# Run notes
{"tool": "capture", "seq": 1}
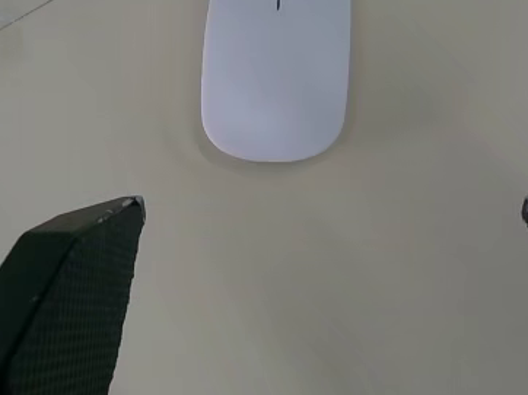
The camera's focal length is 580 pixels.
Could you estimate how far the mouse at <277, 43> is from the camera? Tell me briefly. The depth of the mouse at <277, 43> is 255 millimetres.
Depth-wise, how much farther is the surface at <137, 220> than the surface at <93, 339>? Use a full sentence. The depth of the surface at <137, 220> minus the depth of the surface at <93, 339> comes out to 23 millimetres.
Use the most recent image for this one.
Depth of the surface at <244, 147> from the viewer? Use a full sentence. In camera coordinates, the surface at <244, 147> has a depth of 240 millimetres.
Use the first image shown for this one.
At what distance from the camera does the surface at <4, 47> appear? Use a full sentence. The surface at <4, 47> lies at roughly 293 millimetres from the camera.
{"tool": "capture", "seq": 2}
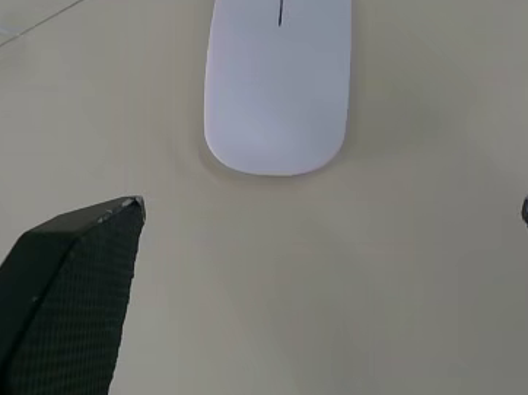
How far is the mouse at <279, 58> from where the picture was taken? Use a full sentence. The mouse at <279, 58> lies at roughly 246 millimetres from the camera.
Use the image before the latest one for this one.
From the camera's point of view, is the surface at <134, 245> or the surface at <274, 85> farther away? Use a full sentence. From the camera's viewpoint, the farther of the surface at <274, 85> and the surface at <134, 245> is the surface at <274, 85>.
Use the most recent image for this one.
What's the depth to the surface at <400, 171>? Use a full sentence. The image puts the surface at <400, 171> at a depth of 225 millimetres.
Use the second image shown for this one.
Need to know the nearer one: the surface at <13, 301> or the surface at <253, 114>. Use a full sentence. Of the surface at <13, 301> and the surface at <253, 114>, the shallower in depth is the surface at <13, 301>.
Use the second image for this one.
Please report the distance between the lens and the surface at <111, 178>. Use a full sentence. From where the picture was taken, the surface at <111, 178> is about 255 millimetres away.
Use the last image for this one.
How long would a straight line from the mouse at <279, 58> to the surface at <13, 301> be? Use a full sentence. The mouse at <279, 58> and the surface at <13, 301> sit about 198 millimetres from each other.
